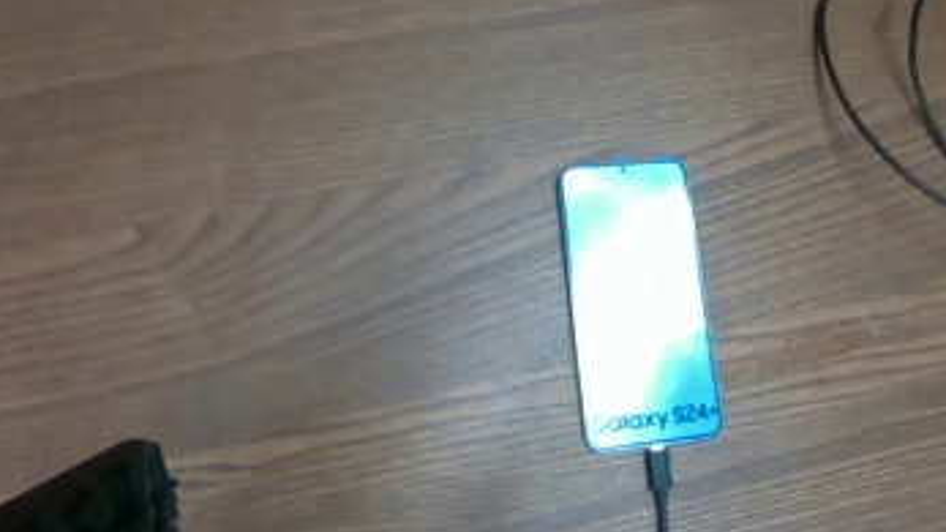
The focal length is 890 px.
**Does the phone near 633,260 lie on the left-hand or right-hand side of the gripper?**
Right

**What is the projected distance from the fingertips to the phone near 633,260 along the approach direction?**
35.8 centimetres

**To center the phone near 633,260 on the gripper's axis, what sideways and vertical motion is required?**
Right 1.7 centimetres and down 19.1 centimetres

